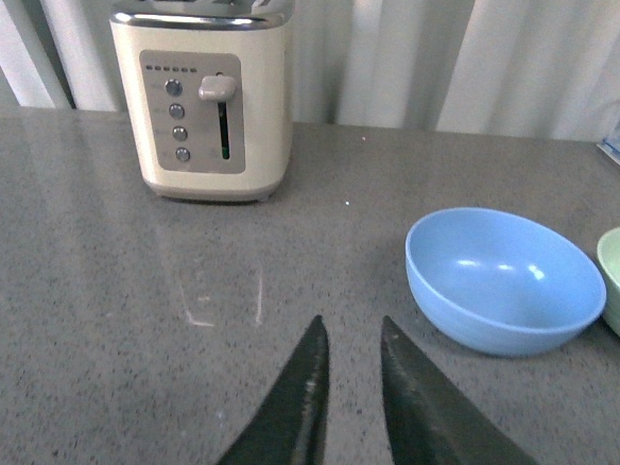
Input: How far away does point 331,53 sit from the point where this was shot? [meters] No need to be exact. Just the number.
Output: 0.62
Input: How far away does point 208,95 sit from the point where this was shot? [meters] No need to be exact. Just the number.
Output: 0.34
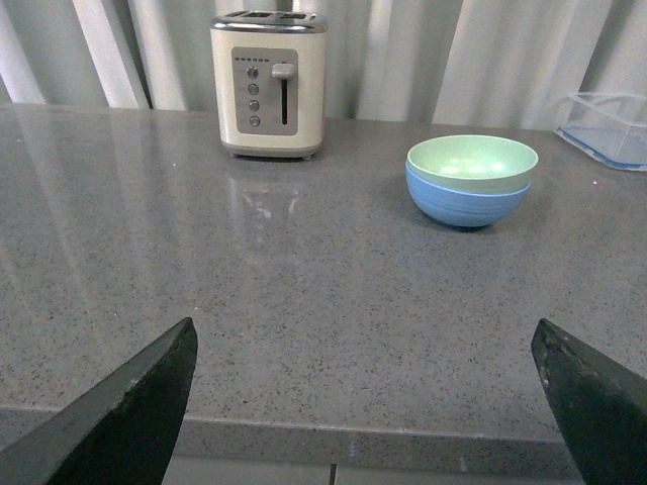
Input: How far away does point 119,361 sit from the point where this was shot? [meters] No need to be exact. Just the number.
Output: 0.27
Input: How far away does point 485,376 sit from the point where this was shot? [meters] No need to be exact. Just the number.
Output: 0.27
